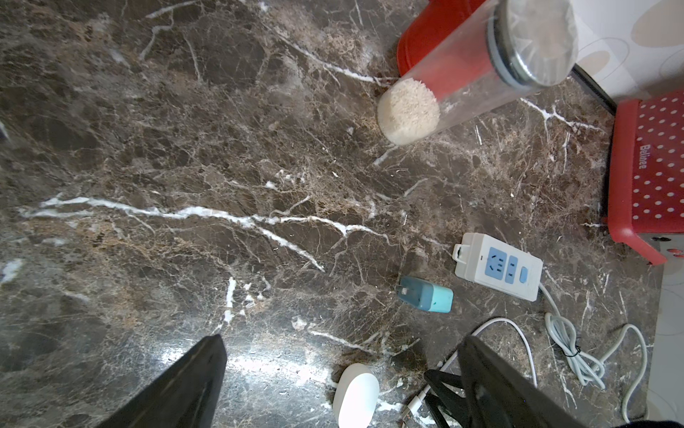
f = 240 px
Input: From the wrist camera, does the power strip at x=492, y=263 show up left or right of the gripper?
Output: Right.
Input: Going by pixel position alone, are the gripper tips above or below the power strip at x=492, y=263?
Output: Below.
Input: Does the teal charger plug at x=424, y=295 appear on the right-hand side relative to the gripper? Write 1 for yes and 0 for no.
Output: 1
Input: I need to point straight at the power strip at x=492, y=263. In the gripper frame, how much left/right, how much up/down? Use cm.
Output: 19.7 centimeters to the right, 10.4 centimeters down.
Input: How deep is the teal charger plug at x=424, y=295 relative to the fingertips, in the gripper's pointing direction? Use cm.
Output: Roughly 12.8 centimeters.
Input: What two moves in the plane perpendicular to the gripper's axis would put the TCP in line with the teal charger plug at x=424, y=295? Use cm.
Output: 9.0 centimeters to the right, 9.9 centimeters down.
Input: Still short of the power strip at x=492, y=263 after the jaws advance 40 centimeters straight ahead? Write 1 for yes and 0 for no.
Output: 0
